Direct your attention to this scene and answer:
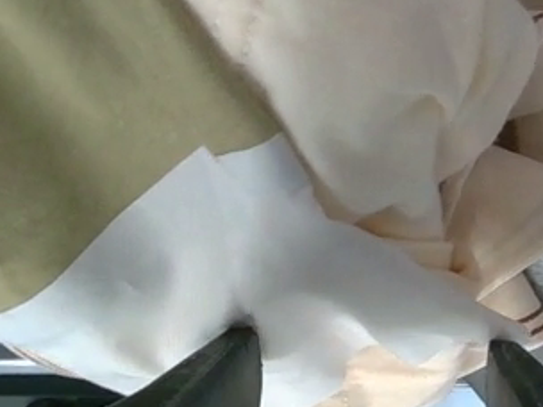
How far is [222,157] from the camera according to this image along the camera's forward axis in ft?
0.385

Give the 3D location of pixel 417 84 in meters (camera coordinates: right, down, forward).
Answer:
(0.020, -0.016, 0.102)

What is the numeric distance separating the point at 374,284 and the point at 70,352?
6.2 centimetres

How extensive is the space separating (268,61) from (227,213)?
3.2cm

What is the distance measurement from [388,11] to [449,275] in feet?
0.196

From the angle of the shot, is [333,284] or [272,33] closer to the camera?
[272,33]

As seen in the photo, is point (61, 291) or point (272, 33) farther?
point (61, 291)

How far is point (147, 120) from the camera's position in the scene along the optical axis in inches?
4.81

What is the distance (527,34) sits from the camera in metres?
0.110

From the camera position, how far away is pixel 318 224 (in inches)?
4.89

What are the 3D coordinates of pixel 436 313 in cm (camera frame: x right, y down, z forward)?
(3.1, 2.0, 13.8)

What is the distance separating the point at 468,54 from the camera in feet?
0.339

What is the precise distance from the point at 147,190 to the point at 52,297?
0.028 m

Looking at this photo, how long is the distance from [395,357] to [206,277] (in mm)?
43

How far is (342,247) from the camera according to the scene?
0.419ft

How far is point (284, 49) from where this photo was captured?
0.104 meters

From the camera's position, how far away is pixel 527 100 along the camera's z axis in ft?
0.448

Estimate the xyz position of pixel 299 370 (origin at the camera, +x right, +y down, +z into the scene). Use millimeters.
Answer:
(6, 33, 153)

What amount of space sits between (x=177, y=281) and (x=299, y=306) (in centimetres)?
2.3

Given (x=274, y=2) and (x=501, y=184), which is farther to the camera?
(x=501, y=184)

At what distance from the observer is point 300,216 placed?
123 millimetres
